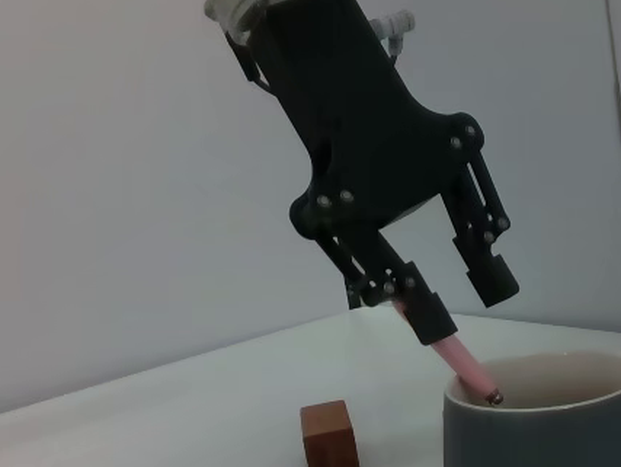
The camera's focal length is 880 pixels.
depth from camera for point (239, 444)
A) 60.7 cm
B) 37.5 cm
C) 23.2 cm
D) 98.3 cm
A) 60.7 cm

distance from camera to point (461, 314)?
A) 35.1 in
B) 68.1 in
A) 35.1 in

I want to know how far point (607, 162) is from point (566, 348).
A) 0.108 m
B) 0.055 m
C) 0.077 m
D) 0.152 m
D) 0.152 m

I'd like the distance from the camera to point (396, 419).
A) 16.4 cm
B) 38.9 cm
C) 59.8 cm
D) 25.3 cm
C) 59.8 cm

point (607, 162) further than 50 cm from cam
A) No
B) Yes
B) Yes

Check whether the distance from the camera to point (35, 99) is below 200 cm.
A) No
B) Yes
B) Yes

